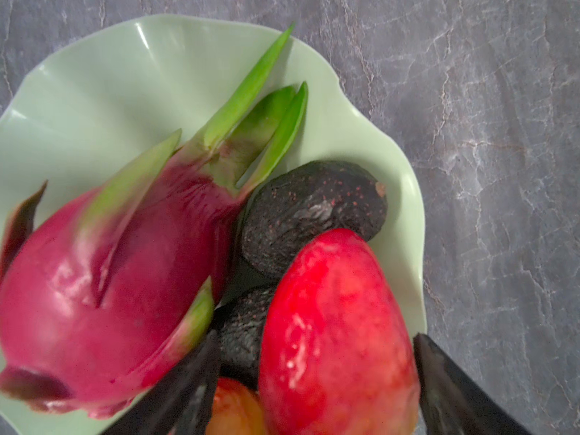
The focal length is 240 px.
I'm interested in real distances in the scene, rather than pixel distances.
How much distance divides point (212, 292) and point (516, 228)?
193 millimetres

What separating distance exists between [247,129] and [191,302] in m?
0.082

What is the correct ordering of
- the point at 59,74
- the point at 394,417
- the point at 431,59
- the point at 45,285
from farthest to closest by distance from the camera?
the point at 431,59 > the point at 59,74 > the point at 45,285 > the point at 394,417

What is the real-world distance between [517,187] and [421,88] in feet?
0.294

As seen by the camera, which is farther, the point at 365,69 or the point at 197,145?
the point at 365,69

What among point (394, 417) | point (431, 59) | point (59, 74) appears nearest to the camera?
point (394, 417)

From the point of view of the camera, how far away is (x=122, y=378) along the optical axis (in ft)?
0.350

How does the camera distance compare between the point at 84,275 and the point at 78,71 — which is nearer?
the point at 84,275

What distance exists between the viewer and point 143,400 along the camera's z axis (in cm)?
7.4

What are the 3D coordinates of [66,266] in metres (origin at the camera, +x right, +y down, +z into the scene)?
(-0.077, 0.016, 0.094)

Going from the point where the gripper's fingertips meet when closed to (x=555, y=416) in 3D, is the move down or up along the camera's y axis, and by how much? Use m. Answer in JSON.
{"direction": "down", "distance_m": 0.080}

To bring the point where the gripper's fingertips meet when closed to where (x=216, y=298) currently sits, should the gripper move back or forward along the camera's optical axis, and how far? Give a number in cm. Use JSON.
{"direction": "forward", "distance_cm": 3.3}

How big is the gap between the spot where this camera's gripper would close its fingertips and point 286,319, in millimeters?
19

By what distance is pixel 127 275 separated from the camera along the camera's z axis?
0.099m

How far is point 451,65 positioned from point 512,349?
18.6 cm

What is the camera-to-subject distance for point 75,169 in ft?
0.441

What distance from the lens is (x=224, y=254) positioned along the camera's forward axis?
0.430 ft

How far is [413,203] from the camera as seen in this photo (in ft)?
0.341

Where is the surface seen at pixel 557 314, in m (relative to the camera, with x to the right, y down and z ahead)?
(0.181, 0.062, 0.150)

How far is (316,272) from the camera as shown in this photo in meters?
0.088

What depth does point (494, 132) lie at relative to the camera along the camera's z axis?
5.87 inches

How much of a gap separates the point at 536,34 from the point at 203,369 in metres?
0.257

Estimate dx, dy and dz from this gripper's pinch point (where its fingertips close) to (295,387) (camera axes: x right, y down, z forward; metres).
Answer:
(-0.006, 0.003, -0.016)

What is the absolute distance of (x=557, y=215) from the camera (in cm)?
14.6

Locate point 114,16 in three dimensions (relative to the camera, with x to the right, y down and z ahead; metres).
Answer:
(-0.124, -0.134, 0.183)

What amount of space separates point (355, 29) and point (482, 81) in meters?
0.091

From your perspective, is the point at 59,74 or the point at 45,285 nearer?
the point at 45,285
